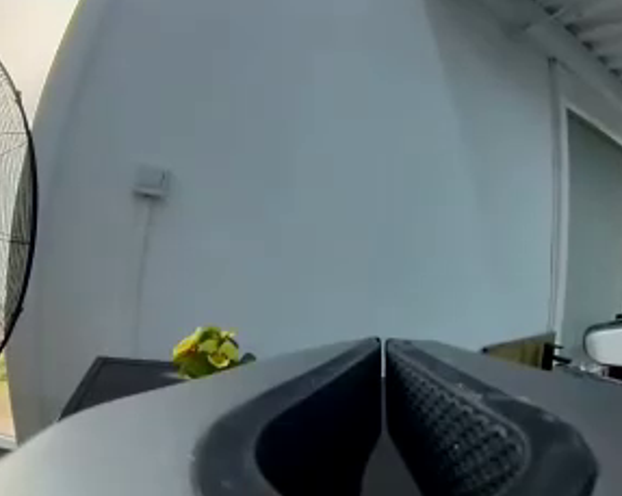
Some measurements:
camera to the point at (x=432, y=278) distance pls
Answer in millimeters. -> Roughly 1250 mm
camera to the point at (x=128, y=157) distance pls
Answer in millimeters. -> Roughly 867 mm
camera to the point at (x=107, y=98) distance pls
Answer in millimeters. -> Roughly 826 mm
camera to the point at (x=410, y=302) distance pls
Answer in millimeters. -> Roughly 1221 mm
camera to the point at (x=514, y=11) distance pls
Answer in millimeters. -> Roughly 1223 mm
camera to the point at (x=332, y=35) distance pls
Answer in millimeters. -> Roughly 1021 mm
